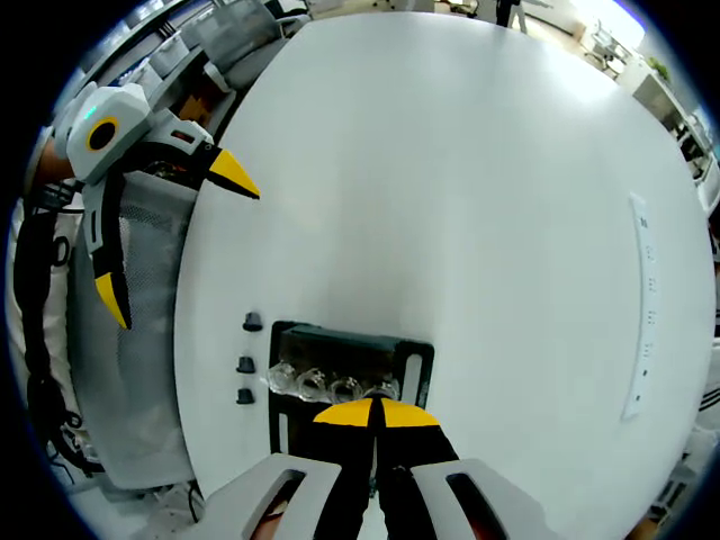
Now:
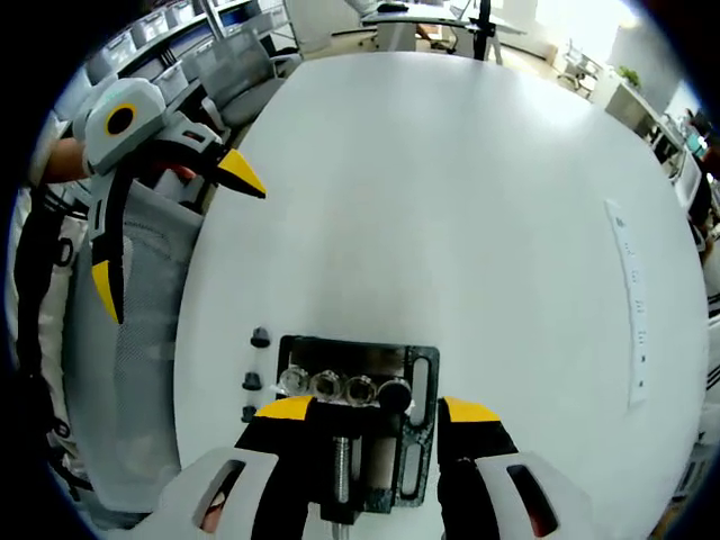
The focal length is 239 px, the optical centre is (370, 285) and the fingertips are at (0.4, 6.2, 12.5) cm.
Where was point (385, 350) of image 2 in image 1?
[374, 350]
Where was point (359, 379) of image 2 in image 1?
[344, 383]
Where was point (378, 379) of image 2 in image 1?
[365, 381]
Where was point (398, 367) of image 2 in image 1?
[386, 368]
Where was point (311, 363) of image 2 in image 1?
[297, 360]
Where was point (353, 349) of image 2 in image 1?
[341, 347]
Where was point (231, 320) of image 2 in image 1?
[225, 301]
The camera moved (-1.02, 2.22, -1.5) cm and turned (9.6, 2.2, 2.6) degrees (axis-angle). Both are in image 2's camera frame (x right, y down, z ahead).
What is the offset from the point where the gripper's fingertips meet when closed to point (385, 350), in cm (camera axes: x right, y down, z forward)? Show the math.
In image 1: (374, 350)
Lens distortion: small
Without the rotation = (374, 350) rotated by (-9.6, -2.2, -2.6) degrees = (369, 395)
Shift in y = 395 - 350 = 45 px
Pixels from centre = 395 - 285 = 110 px
Depth = (focal length * move down - pixels from centre * move ahead) / shift = (239 * 2.22 - 110 * (-1.5)) / 45 = (530.58 - (-165)) / 45 = 695.58 / 45 = 15.5 cm
Right of the camera = (x - centre x) * depth / focal length = (385 - 370) * 15.5 / 239 = 1.0 cm
Down from the camera = (y - centre y) * depth / focal length = (350 - 285) * 15.5 / 239 = 4.2 cm
From the fingertips = (right, down, depth) - fingertips = (1.0, 4.2, 15.5) - (0.4, 6.2, 12.5) = (0.6, -2.0, 3.0) cm
Between the fingers? no
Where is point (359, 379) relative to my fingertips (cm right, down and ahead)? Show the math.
In image 1: (344, 383)
Lens distortion: small
Without the rotation = (344, 383) rotated by (-9.6, -2.2, -2.6) degrees = (338, 436)
Shift in y = 436 - 379 = 57 px
Pixels from centre = 436 - 285 = 151 px
Depth = (focal length * move down - pixels from centre * move ahead) / shift = (239 * 2.22 - 151 * (-1.5)) / 57 = (530.58 - (-226.5)) / 57 = 757.08 / 57 = 13.3 cm
Right of the camera ~ -0.6 cm
Down from the camera ~ 5.5 cm
From the fingertips = (right, down, depth) - fingertips = (-0.6, 5.5, 13.3) - (0.4, 6.2, 12.5) = (-1.0, -0.7, 0.8) cm
Between the fingers? maybe
